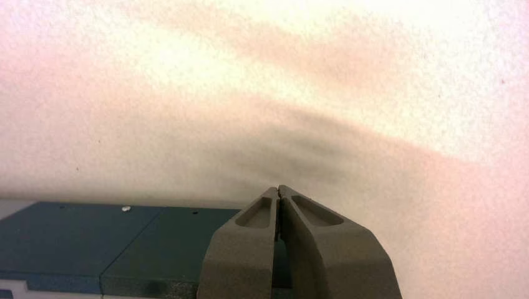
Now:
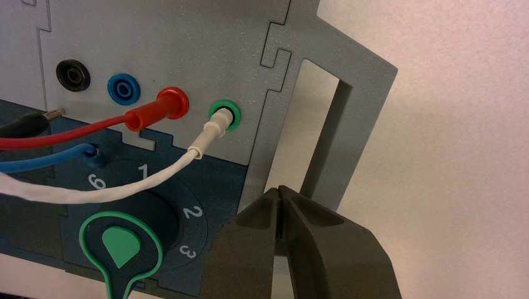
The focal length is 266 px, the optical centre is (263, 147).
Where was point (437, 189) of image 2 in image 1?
out of view
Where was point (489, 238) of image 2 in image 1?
out of view
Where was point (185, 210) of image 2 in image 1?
out of view
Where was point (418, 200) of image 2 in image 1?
out of view
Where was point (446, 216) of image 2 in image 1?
out of view
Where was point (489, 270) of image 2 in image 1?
out of view
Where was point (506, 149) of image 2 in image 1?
out of view
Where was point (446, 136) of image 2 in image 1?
out of view
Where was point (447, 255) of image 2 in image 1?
out of view
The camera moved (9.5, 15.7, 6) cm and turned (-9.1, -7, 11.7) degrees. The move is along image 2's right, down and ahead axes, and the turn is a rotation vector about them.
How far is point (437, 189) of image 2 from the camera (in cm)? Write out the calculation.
Match in image 1: out of view, so can't triangulate
Estimated depth ~ 21.6 cm
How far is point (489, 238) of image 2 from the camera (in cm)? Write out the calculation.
Match in image 1: out of view, so can't triangulate
Estimated depth ~ 22.9 cm
